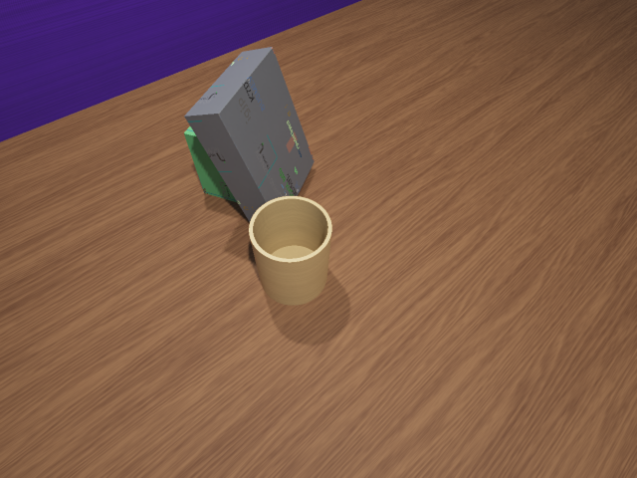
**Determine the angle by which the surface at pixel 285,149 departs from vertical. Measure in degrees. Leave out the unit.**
19

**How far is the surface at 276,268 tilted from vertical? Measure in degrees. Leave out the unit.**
0

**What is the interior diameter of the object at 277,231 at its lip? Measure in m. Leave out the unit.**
0.05

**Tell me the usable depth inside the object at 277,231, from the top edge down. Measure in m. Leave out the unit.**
0.06

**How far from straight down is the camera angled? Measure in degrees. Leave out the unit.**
35

